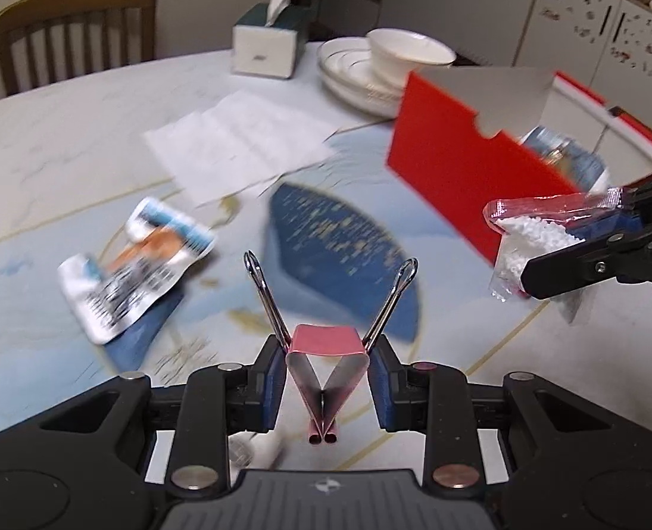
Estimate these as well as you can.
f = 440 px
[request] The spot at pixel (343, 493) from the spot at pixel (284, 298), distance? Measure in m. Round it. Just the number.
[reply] 0.27
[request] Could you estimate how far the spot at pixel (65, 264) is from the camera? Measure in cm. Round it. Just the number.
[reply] 28
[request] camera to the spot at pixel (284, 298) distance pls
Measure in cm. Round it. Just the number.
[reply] 32
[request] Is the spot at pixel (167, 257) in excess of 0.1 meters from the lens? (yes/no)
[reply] Yes.
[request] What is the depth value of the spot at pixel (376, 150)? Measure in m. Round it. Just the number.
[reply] 0.48
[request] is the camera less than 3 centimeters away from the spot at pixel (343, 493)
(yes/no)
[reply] No.
